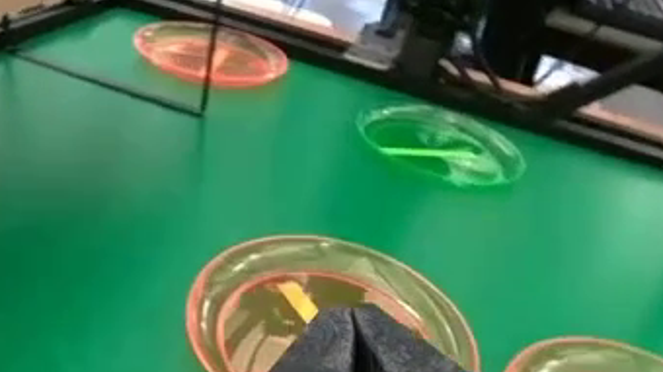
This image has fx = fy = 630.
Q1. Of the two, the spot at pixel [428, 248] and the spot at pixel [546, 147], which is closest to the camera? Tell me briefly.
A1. Looks like the spot at pixel [428, 248].

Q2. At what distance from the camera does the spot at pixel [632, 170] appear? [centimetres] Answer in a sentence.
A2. It's 65.9 cm away.

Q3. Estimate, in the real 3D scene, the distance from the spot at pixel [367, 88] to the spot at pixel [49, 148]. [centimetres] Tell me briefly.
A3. Estimated: 35.4 cm.

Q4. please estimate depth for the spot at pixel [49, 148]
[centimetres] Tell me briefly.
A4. Around 44.5 cm.

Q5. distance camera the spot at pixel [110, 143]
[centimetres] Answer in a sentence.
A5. The depth is 47.0 cm.

